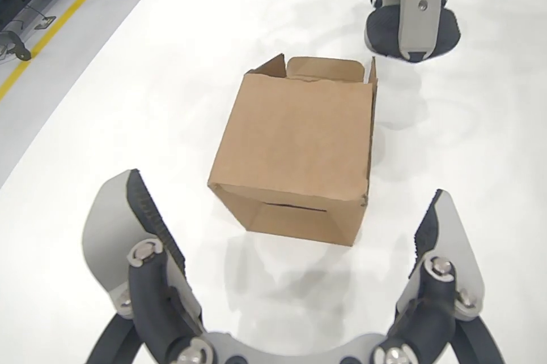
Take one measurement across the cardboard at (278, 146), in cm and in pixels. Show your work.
True size ≈ 8.1 cm
Opposite edges: (220, 142), (370, 153)
Size in the image = √((370 - 220)² + (153 - 142)²) = 150 px
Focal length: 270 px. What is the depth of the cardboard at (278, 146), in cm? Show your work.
Distance = focal length · true size / size in the image = 270 · 8.1 / 150 = 14.6 cm
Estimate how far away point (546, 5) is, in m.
0.310
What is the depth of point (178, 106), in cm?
27.4
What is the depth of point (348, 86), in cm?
16.1
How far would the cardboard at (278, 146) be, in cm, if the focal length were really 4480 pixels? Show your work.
Distance = focal length · true size / size in the image = 4480 · 8.1 / 150 = 241.9 cm
